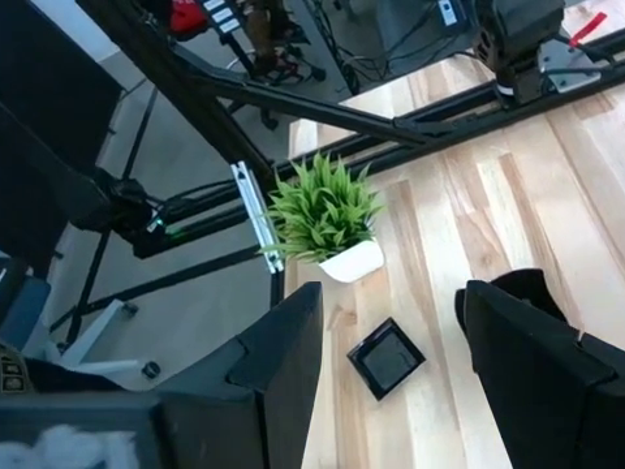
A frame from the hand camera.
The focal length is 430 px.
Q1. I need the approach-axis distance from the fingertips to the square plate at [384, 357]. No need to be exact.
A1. around 10 in

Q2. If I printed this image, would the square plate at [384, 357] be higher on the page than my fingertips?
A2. no

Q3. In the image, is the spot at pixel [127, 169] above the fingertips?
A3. yes

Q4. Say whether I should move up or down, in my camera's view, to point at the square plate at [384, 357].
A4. down

